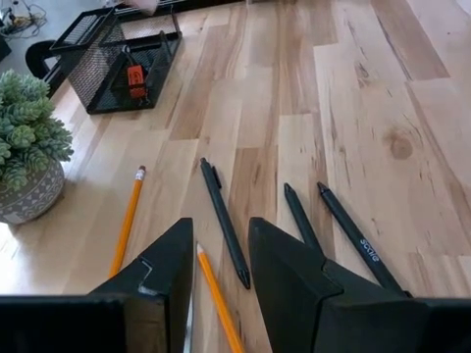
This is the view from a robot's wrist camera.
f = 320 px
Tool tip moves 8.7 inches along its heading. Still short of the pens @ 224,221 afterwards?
no
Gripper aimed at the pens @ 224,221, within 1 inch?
no
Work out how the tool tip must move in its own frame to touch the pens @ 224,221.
right by 0.5 inches; down by 2.9 inches; forward by 6.0 inches
